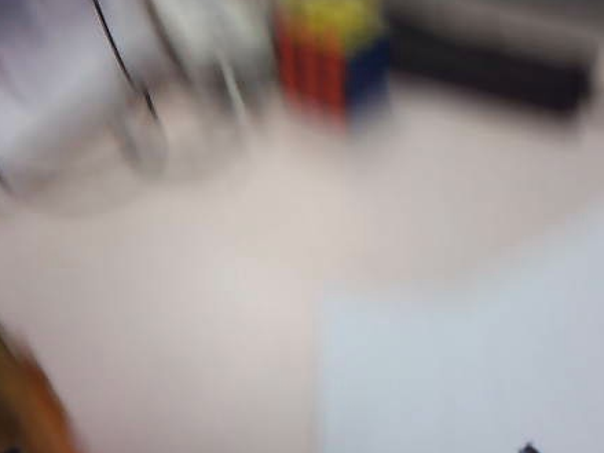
- greater camera distance (the spot at pixel (568, 350), the spot at pixel (439, 19)): spot at pixel (439, 19)
- line length the spot at pixel (399, 338) to the spot at pixel (574, 229) (centimeters): 13.0
- depth of the spot at pixel (574, 229) (centimeters): 35.1
- the spot at pixel (403, 276) range from camera (centimeters): 33.0
